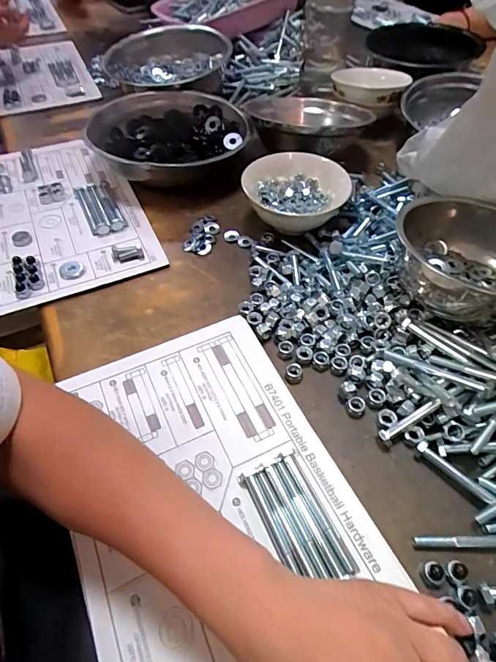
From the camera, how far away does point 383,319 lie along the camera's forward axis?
463 millimetres

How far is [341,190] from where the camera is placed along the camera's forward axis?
1.873ft

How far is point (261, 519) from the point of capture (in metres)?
0.346

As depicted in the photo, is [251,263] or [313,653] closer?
[313,653]

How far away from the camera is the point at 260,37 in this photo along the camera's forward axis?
1.028 metres

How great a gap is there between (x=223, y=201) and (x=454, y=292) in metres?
0.379

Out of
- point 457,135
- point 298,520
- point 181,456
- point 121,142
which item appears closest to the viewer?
point 298,520

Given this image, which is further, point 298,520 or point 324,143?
point 324,143

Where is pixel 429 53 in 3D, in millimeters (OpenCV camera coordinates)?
(445, -682, 1015)

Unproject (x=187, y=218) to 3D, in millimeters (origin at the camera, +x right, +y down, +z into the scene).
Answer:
(-91, -169, 620)

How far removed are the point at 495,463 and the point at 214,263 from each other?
1.306 feet

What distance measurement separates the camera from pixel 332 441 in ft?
1.327

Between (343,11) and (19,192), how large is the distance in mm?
703

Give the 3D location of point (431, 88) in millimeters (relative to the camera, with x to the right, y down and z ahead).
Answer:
(352, -466, 793)

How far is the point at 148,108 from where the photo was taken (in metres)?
0.757

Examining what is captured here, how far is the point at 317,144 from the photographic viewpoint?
0.661 meters

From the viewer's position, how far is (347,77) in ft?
2.751

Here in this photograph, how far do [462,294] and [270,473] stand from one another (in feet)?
0.863

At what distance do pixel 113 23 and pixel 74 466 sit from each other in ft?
4.534

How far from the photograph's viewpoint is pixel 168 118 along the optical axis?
0.744m

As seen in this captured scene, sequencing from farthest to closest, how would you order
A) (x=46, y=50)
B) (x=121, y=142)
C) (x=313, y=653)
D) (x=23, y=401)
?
(x=46, y=50) > (x=121, y=142) > (x=23, y=401) > (x=313, y=653)

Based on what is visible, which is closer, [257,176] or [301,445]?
[301,445]

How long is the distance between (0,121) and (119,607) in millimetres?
878
